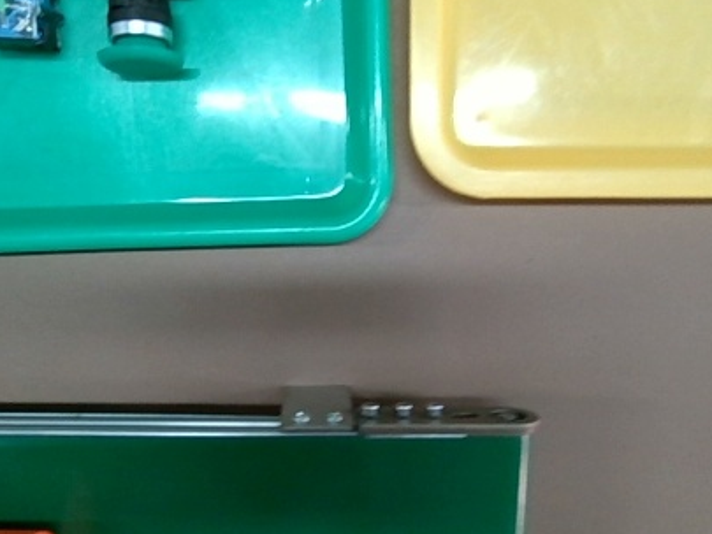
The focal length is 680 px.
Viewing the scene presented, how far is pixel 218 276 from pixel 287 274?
36 mm

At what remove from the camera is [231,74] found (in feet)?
1.124

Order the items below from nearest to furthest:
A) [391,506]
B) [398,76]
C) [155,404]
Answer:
[391,506]
[398,76]
[155,404]

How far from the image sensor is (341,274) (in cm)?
35.5

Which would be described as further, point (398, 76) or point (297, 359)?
point (297, 359)

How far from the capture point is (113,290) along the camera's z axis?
13.84 inches

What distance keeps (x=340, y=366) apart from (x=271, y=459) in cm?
8.0

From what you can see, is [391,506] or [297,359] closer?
[391,506]

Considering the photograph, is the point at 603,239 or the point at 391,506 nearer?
the point at 391,506

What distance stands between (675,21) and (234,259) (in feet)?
0.817

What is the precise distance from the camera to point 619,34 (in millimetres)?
347

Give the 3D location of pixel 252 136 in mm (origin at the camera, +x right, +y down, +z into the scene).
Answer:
(-52, -65, 345)

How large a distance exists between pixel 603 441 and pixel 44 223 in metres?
0.313

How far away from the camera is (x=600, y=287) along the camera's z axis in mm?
360

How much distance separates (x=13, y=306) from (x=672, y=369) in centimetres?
35.2

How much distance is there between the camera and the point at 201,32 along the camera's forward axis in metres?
0.341

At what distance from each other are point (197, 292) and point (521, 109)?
189mm

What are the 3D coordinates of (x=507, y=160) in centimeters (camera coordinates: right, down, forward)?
(7.3, -5.1, 33.8)

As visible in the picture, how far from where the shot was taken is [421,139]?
323 mm

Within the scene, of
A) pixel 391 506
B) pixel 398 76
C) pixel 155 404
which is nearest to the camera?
pixel 391 506

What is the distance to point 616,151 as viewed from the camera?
0.349 m

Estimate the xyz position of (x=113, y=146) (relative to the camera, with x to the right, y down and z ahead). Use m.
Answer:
(-0.123, -0.060, 0.344)

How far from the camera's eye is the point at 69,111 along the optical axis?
34.2 cm
